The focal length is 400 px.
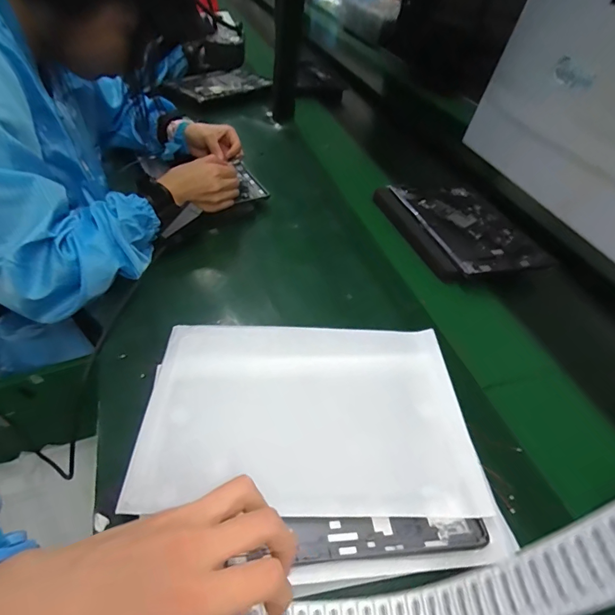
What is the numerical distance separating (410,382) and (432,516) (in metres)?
0.125

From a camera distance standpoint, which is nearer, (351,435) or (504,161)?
(351,435)

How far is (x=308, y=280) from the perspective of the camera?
22.40 inches

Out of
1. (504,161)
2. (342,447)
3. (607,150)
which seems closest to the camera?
(342,447)

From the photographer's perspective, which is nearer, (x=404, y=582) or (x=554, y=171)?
(x=404, y=582)

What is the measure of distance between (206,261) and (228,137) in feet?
0.775

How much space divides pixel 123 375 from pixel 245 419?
0.149 meters

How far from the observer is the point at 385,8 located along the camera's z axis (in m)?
1.695

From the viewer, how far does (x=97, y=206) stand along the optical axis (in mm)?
495

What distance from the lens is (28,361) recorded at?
1.943 feet

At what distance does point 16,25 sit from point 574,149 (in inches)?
27.98

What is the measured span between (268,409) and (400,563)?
0.522ft

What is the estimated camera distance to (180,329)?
43.8 centimetres

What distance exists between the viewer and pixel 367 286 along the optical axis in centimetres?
55.4

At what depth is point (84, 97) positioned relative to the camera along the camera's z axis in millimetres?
652

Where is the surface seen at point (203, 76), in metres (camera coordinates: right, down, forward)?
(-0.273, -0.605, 1.056)

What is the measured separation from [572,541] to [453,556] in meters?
0.111

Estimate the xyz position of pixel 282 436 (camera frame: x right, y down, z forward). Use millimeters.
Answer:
(-22, 114, 357)

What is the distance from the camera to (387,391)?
39.8 centimetres

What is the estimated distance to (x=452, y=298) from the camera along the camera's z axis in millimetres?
563

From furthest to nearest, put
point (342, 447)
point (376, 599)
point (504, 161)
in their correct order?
1. point (504, 161)
2. point (342, 447)
3. point (376, 599)

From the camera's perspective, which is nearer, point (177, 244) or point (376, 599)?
point (376, 599)

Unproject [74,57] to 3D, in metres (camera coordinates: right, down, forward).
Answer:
(-0.266, -0.285, 0.461)
